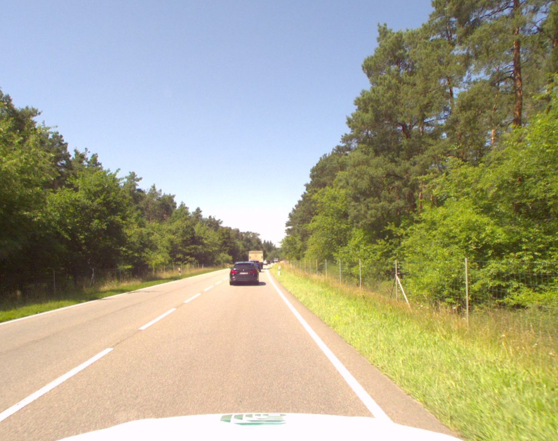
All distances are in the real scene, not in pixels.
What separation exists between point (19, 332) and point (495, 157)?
58.6ft

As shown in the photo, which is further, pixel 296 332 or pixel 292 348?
pixel 296 332

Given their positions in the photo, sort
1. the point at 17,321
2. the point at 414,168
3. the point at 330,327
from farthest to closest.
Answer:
the point at 414,168 → the point at 17,321 → the point at 330,327

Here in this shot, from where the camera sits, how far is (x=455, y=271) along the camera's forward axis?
1609 cm

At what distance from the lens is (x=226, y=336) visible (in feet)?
26.3

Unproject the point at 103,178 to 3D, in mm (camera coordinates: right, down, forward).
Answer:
(-14595, -3394, 33074)

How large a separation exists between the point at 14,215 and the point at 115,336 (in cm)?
1580

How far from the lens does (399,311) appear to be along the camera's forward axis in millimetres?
10491

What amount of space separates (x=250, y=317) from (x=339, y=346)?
4.09 meters

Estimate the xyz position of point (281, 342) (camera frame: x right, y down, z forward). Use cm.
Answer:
(3, 225, 747)

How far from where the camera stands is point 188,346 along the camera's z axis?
7.07 m

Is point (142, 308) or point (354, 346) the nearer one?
point (354, 346)

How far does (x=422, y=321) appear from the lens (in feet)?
30.5

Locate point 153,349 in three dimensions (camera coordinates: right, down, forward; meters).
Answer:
(-2.19, 2.21, 6.74)

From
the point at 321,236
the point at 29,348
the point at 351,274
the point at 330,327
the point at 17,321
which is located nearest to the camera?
the point at 29,348

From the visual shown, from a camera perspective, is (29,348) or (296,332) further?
(296,332)

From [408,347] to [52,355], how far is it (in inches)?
227

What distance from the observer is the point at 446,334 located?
25.8 feet

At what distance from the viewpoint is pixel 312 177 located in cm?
6868

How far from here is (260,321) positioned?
32.8 ft

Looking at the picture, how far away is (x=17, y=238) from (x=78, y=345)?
50.6 feet

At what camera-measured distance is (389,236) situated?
3346cm

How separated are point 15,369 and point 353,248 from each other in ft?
91.8
